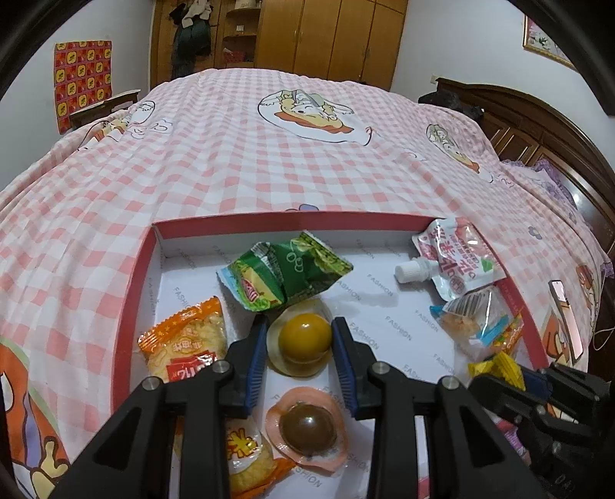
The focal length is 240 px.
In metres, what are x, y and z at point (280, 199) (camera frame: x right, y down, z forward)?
(-0.017, -0.061, 0.220)

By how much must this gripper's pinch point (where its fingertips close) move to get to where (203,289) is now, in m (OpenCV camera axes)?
(-0.057, -0.018, 0.004)

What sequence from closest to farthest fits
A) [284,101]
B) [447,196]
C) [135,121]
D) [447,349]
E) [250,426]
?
[250,426] → [447,349] → [447,196] → [135,121] → [284,101]

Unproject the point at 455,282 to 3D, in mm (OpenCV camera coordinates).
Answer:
(117, 15, 146)

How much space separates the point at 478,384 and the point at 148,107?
77.7 cm

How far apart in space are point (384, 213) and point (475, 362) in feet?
0.441

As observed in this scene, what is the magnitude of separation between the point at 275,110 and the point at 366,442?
599mm

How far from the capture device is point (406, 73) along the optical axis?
1.764 meters

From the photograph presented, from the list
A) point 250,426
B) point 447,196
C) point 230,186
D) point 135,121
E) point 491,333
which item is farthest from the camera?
point 135,121

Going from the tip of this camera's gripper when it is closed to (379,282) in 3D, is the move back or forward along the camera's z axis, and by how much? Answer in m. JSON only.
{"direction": "forward", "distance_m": 0.030}

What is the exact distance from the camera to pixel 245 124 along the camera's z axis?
38.1cm

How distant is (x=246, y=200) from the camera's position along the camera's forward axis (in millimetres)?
205

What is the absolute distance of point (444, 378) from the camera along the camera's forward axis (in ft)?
0.211

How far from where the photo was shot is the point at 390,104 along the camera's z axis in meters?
0.626

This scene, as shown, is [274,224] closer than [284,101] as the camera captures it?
Yes

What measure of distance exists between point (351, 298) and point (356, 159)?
282 mm

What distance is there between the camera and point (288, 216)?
0.149 metres

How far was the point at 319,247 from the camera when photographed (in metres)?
0.129

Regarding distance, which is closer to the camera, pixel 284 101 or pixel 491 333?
pixel 491 333

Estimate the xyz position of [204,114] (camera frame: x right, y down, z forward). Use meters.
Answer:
(-0.190, -0.303, 0.384)

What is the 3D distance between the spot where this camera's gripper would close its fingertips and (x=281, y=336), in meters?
0.022

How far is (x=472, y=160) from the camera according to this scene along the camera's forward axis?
2.152 ft

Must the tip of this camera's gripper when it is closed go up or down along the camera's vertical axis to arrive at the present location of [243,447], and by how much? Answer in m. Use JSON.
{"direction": "down", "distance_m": 0.038}

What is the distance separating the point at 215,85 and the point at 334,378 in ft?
2.403

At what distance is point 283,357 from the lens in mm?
110

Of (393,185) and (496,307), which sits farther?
(393,185)

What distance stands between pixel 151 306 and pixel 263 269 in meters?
0.072
